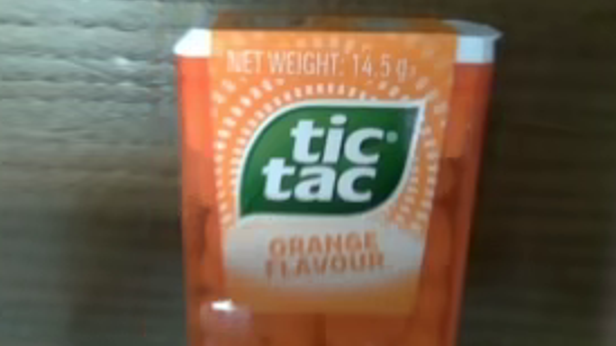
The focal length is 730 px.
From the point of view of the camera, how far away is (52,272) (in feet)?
0.35

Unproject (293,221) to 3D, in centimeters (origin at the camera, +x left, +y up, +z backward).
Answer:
(0.2, -0.6, -9.2)

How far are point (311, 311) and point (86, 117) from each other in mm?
40

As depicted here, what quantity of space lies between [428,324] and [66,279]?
0.05 m

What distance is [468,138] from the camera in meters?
0.09

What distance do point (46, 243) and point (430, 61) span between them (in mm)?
61

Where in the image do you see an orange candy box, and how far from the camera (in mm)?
[336,248], 94 mm

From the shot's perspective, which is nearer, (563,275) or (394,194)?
(394,194)

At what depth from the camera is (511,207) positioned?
0.11 meters

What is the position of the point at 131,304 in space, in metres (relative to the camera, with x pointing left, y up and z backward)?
(0.027, -0.020, -0.110)

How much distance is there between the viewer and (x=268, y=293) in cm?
9.5

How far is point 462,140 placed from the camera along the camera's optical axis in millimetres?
90

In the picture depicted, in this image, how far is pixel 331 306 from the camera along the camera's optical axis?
0.317 feet

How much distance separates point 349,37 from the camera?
0.278ft

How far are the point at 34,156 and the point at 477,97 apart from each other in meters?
0.06

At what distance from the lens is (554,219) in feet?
0.36

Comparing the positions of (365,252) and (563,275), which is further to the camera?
(563,275)
